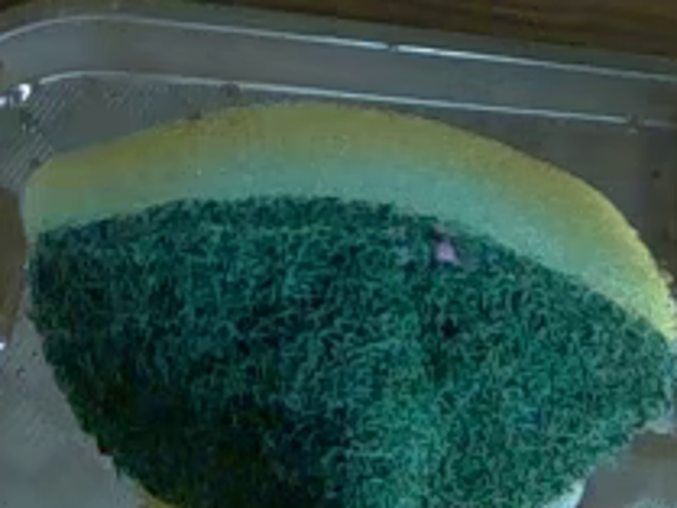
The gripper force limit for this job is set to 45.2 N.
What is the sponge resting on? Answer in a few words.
A clear plastic tray or container
What is the true 3D distance from the sponge seen at (338, 347) to the spot at (659, 351)?
A straight line from the sponge seen at (338, 347) to the spot at (659, 351) would be 3 cm long.
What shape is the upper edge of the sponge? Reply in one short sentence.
The upper edge of the sponge is curved like an arch.
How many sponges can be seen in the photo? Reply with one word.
One
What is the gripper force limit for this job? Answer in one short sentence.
The gripper force limit is 45.2 N.
